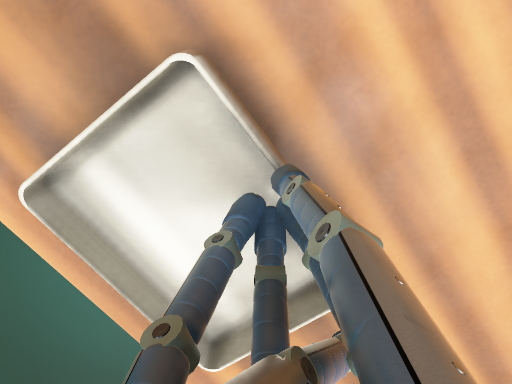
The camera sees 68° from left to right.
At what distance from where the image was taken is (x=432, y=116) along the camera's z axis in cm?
19.8

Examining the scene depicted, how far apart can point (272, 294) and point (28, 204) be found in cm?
13.8

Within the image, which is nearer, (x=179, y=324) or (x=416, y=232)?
(x=179, y=324)

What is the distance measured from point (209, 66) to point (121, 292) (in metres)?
0.135

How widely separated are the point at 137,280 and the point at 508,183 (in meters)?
0.224

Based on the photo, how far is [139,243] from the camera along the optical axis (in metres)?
0.232

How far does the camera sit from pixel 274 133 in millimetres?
204

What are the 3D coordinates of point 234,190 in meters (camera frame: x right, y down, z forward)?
(-0.012, -0.001, 0.216)

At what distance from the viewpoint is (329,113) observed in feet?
0.653

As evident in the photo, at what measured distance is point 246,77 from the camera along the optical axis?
193mm

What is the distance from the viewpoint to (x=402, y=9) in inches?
7.01

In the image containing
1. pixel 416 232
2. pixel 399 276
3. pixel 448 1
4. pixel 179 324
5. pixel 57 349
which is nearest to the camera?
pixel 399 276

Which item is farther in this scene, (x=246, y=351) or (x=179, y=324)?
(x=246, y=351)

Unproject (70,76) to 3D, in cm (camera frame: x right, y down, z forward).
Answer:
(-9.6, -6.0, 19.5)

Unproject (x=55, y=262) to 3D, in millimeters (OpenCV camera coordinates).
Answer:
(-129, 45, 244)

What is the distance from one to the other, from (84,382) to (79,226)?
9.7 cm

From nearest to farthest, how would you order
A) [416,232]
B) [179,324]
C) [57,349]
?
1. [179,324]
2. [57,349]
3. [416,232]

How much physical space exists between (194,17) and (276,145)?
2.98 inches

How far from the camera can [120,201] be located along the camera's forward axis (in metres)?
0.221

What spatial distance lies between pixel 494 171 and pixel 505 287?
83 millimetres

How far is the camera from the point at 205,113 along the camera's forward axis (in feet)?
0.650

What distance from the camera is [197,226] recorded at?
22.6 centimetres

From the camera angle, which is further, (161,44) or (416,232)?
(416,232)
